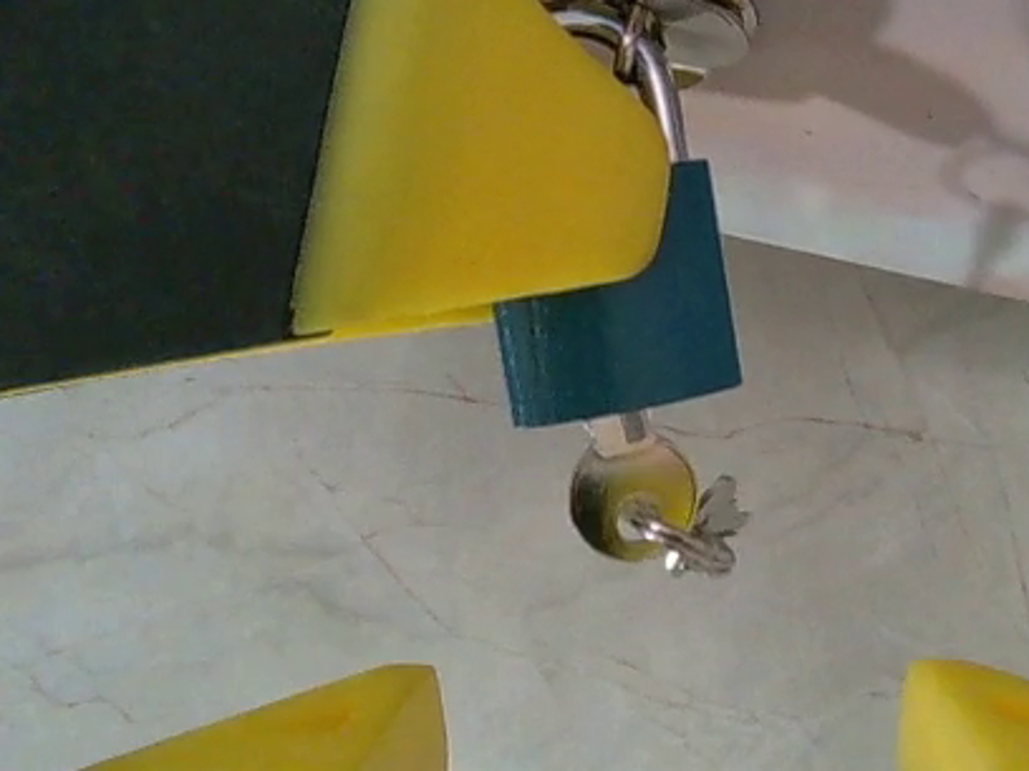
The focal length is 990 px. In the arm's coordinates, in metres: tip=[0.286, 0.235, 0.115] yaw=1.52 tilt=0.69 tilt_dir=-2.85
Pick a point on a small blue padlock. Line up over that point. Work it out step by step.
Small blue padlock: pixel (639, 343)
Where the gripper would land: (811, 616)
Offset right in the picture: about -0.002 m
Offset up in the picture: about 0.035 m
Picture right, in the arm's axes = (cos(yaw), sin(yaw)) = (cos(1.52), sin(1.52)) = (0.051, 0.999)
Picture up, in the arm's axes = (-sin(yaw), cos(yaw)) = (-0.999, 0.051)
Move = offset right * picture right + offset up * picture up = -0.002 * (0.051, 0.999) + 0.035 * (-0.999, 0.051) = (-0.035, 0.000) m
Target = tip + move = (0.286, 0.235) + (-0.035, 0.000) = (0.251, 0.235) m
Length of the move = sqrt((-0.035)^2 + 0.000^2) = 0.035 m
Lined up before the move (within 0.02 m)? 0.035 >= 0.02, so no
